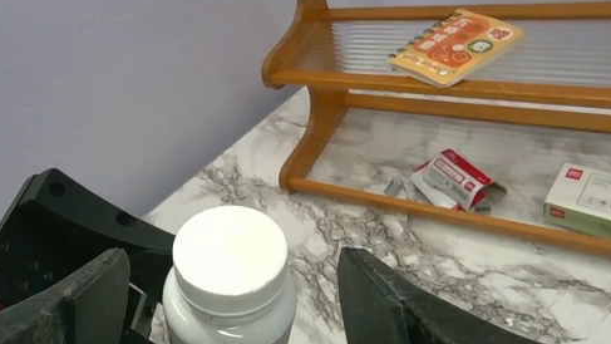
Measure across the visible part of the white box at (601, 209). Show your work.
Actual span ≈ 6.1 cm
Endpoints: (596, 235), (610, 173)
Span in pixels = √((610 - 596)² + (235 - 173)²) = 64 px
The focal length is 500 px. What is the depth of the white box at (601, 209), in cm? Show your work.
Distance = focal length × actual span / span in pixels = 500 × 6.1 / 64 = 47.7 cm
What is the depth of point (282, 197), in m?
0.650
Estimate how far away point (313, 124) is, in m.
0.654
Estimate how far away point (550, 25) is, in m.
0.464
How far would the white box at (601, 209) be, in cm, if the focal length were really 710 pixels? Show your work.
Distance = focal length × actual span / span in pixels = 710 × 6.1 / 64 = 67.7 cm
